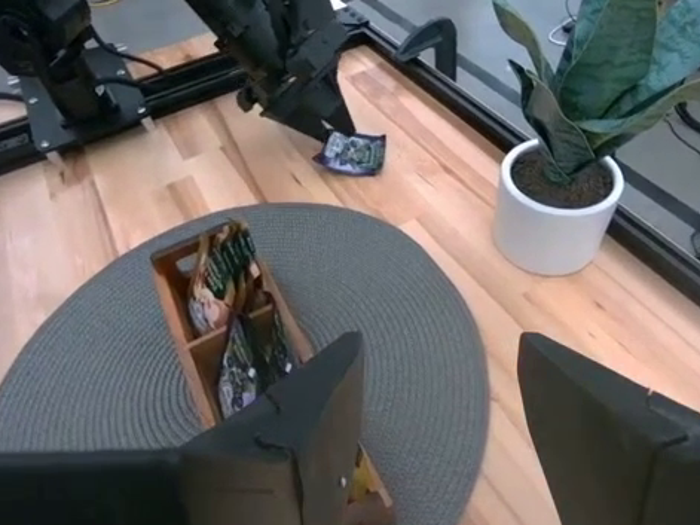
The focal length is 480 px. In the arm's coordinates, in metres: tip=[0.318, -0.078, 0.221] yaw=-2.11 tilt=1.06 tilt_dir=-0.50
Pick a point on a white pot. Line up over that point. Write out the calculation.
White pot: pixel (561, 216)
Going straight down, the gripper lands: below the image
Error right in the image ≈ 0.098 m
Error up in the image ≈ 0.206 m
Image right, in the arm's axes = (cos(yaw), sin(yaw)) = (cos(-2.11), sin(-2.11)) = (-0.513, -0.858)
Image up, in the arm's axes = (-sin(yaw), cos(yaw)) = (0.858, -0.513)
Move = error right × image right + error up × image up = 0.098 × (-0.513, -0.858) + 0.206 × (0.858, -0.513) = (0.126, -0.190) m
New position = tip + move = (0.318, -0.078) + (0.126, -0.190) = (0.444, -0.268) m
Length of the move = √(0.126² + (-0.190)²) = 0.228 m
Already lined up (within 0.02 m)? 0.228 ≥ 0.02, so no
